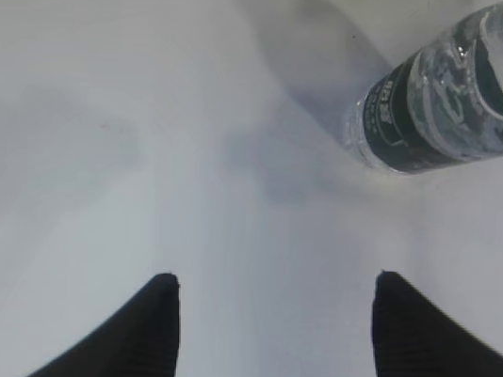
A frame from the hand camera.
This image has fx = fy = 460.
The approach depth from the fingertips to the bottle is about 6.9 cm.
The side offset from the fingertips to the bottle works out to 7.5 cm to the right.
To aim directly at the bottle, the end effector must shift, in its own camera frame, up.
